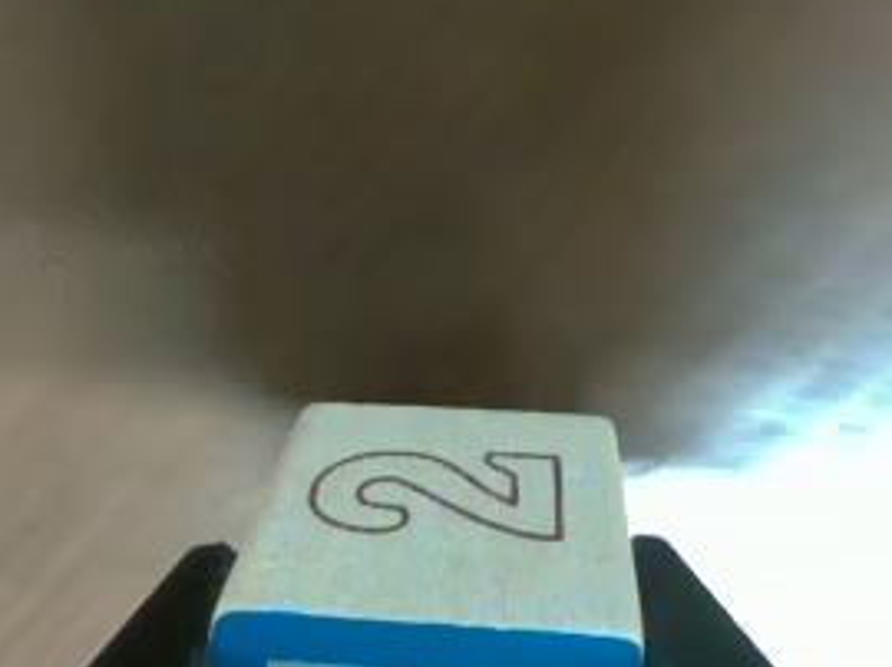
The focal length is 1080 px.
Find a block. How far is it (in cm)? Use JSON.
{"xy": [427, 629], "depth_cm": 7.1}
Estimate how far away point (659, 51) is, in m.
0.101
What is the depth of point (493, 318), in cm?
11.1
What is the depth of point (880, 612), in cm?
11.1
